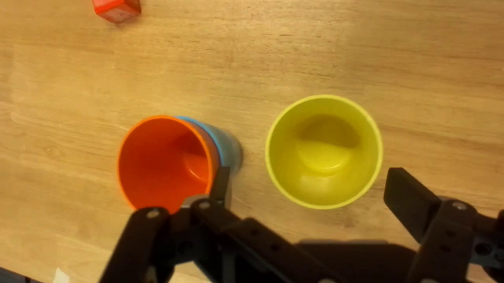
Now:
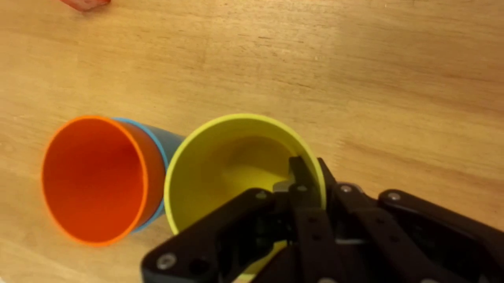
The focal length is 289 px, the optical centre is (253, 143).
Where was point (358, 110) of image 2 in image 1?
[373, 93]
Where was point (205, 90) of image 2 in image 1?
[235, 86]
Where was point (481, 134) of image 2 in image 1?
[481, 105]
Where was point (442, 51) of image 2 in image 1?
[444, 36]
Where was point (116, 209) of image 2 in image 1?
[175, 193]
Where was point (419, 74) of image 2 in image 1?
[425, 58]
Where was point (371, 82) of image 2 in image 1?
[383, 68]
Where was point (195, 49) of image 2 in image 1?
[223, 50]
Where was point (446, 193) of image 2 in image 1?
[454, 158]
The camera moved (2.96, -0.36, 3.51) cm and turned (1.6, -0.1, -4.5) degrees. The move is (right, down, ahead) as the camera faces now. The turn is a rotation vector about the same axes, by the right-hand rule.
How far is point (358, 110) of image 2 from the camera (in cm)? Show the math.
In image 1: (373, 93)
Lens distortion: small
Corrected for the turn = (373, 93) rotated by (-1.6, 0.1, 4.5) degrees = (376, 111)
Parallax in x = 376 - 358 = 18 px
Pixels from centre = 376 - 253 = 123 px
Depth = (focal length * move right - pixels from centre * move ahead) / parallax = (289 * 2.96 - 123 * 3.51) / 18 = (855.44 - 431.73) / 18 = 423.71 / 18 = 23.5 cm
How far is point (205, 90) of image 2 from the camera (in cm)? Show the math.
In image 1: (235, 86)
Lens distortion: small
Corrected for the turn = (235, 86) rotated by (-1.6, 0.1, 4.5) degrees = (240, 93)
Parallax in x = 240 - 205 = 35 px
Pixels from centre = 240 - 253 = -13 px
Depth = (focal length * move right - pixels from centre * move ahead) / parallax = (289 * 2.96 - (-13) * 3.51) / 35 = (855.44 - (-45.63)) / 35 = 901.07 / 35 = 25.7 cm
